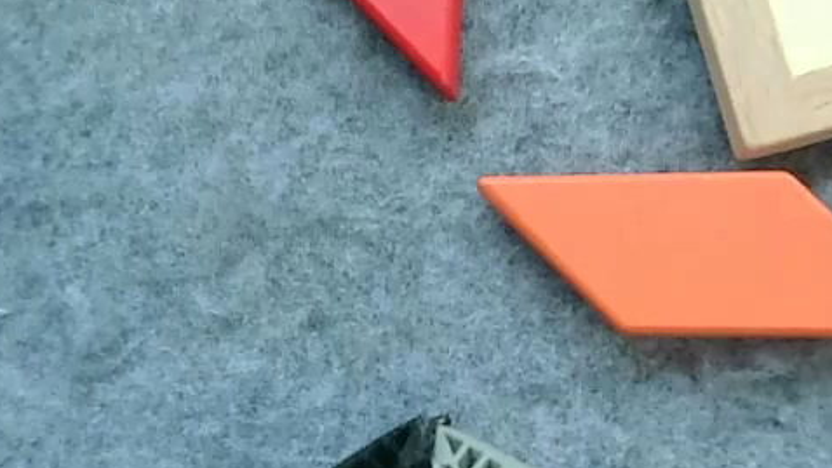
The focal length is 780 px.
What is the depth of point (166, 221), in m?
0.145
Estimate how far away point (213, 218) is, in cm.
14.3
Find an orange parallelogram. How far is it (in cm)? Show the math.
Pixel: (712, 256)
Endpoints: (716, 337), (718, 173)
Apparent size = sqrt((718 - 716)**2 + (337 - 173)**2) = 164 px
True size ~ 2.5 cm
Depth = focal length * true size / apparent size = 780 * 2.5 / 164 = 11.9 cm
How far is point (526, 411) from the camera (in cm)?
13.3
